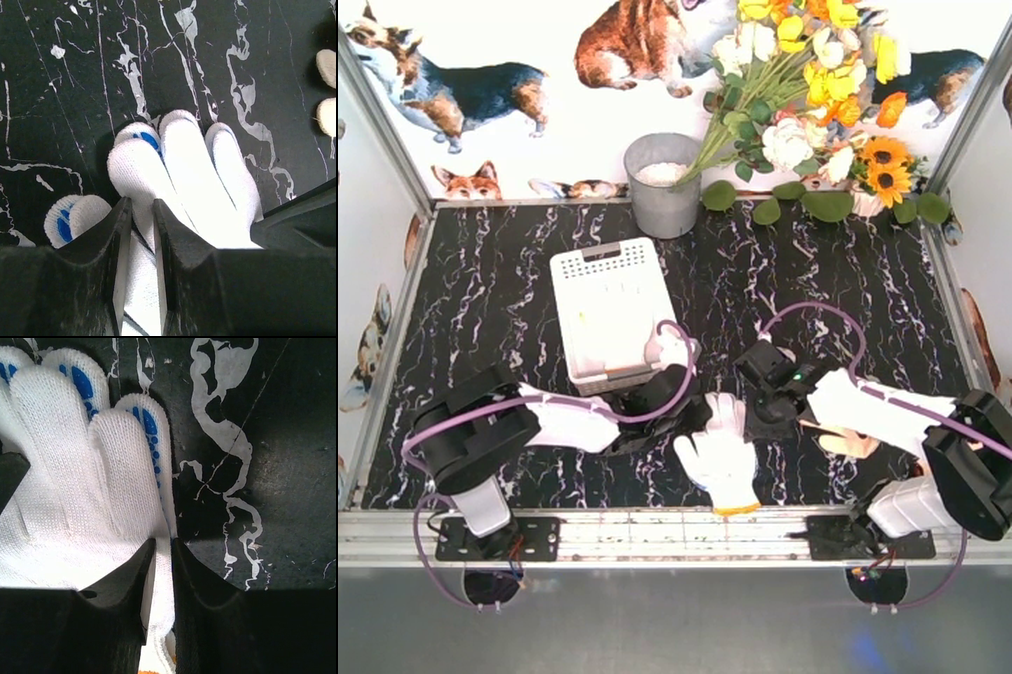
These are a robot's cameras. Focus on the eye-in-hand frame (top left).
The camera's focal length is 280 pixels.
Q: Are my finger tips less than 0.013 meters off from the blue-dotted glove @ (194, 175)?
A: no
